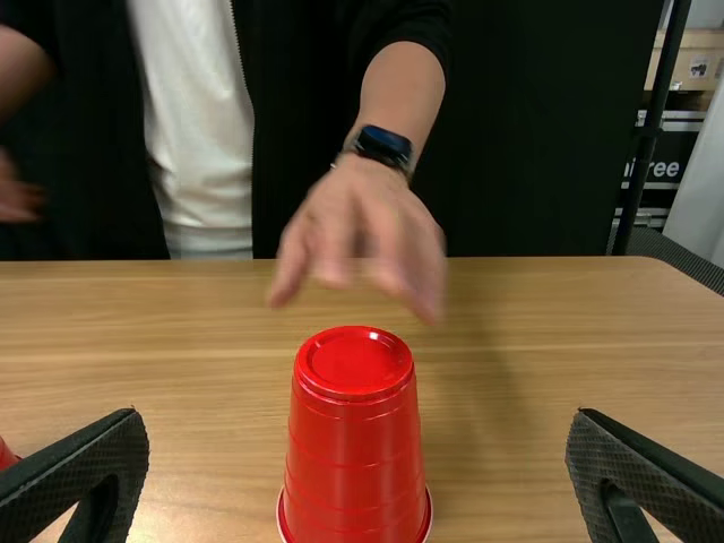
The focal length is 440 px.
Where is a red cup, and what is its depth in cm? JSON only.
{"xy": [355, 489], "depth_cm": 21.4}
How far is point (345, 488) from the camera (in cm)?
21.4
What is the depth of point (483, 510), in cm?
27.4
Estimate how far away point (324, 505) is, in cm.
22.0
